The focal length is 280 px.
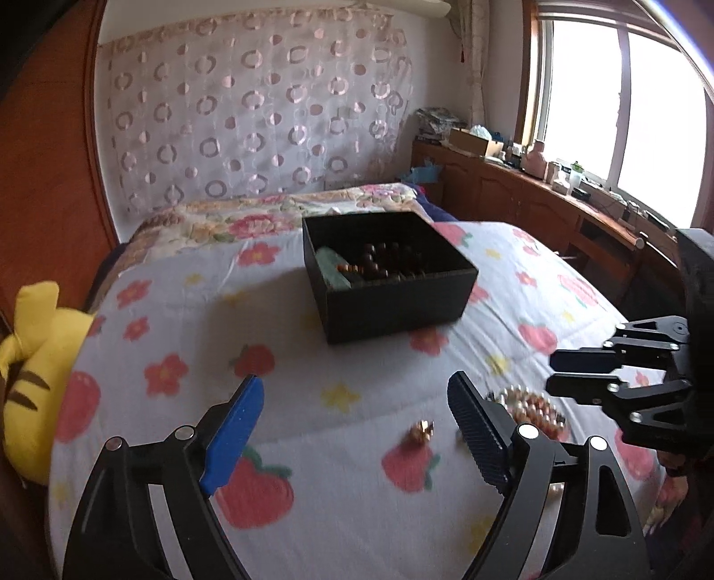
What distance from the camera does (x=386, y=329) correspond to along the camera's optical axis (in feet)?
0.717

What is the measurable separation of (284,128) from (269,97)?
0.265 metres

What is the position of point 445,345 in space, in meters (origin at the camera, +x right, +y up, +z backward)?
(0.074, -0.035, -0.220)

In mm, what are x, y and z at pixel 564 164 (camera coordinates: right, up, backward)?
(1313, 876, -1195)

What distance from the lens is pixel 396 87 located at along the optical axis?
160.3 cm

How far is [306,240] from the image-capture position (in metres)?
0.253

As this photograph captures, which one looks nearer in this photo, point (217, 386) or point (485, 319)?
point (217, 386)

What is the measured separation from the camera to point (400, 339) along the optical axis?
22.3 cm

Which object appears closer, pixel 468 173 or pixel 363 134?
pixel 468 173

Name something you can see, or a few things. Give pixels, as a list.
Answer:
- yellow plush (31,362)

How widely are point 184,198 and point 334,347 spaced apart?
2.030 m

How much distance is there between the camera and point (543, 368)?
0.654 feet

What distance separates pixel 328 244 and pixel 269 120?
1.817 metres

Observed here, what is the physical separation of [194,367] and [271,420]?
0.265 ft

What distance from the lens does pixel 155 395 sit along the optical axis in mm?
160

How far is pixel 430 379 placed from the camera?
193 millimetres

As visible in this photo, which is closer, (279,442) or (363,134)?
(279,442)

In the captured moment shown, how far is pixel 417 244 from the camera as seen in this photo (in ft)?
0.947
